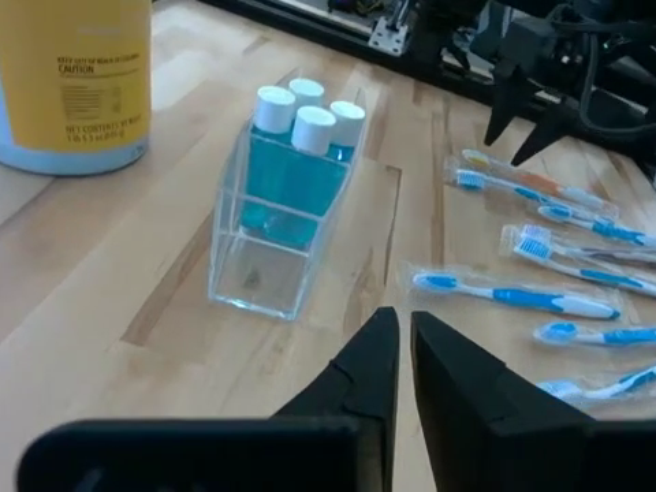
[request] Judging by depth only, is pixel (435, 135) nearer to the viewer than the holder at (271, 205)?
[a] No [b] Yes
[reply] [a]
